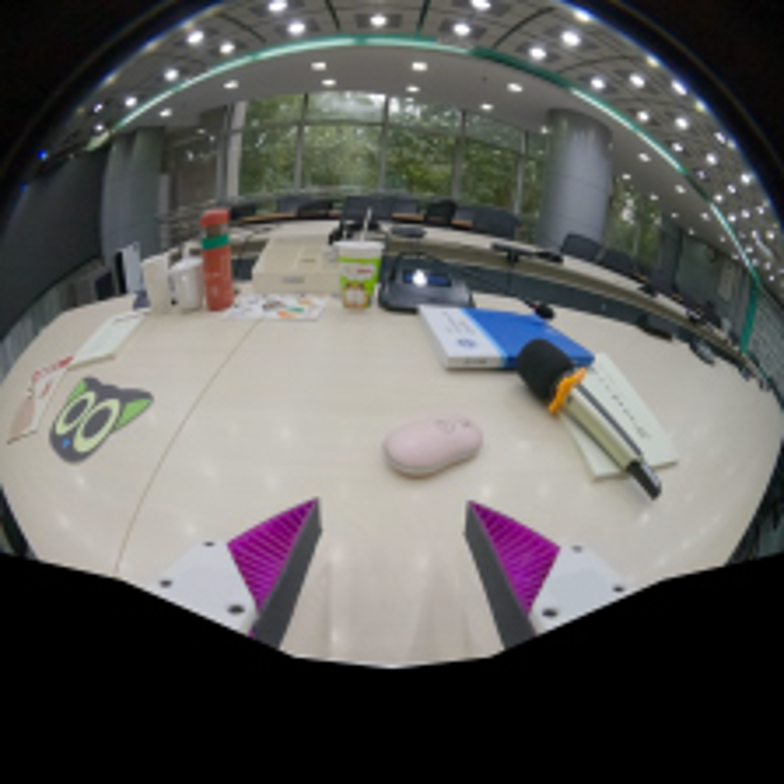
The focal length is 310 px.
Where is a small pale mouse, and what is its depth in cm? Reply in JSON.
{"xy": [432, 446], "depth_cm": 27.4}
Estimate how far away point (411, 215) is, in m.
3.05
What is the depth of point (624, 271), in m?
3.02
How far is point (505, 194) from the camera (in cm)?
432.8
